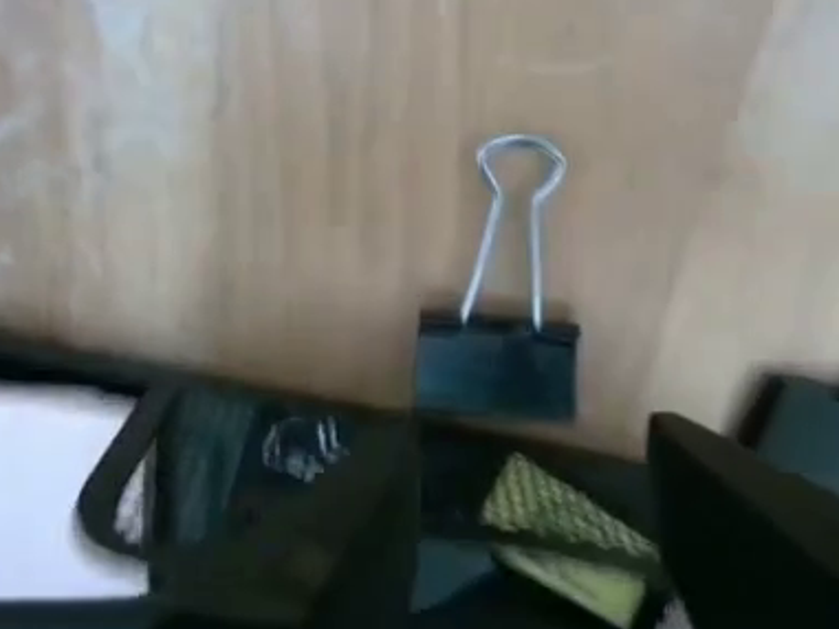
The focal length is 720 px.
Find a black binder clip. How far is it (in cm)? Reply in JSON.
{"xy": [496, 361], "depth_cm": 14.2}
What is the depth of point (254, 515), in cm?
14.3
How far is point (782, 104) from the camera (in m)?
0.127
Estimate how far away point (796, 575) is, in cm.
6.6
